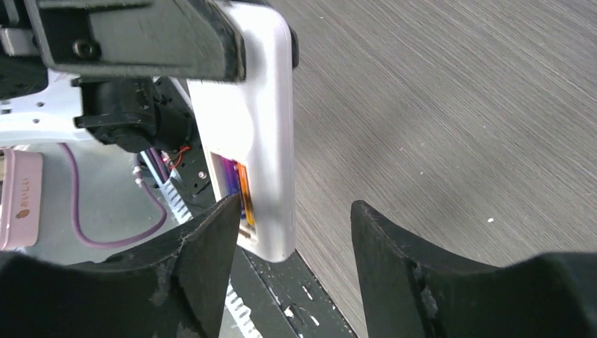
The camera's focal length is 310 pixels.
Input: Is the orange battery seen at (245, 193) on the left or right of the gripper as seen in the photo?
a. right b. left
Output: b
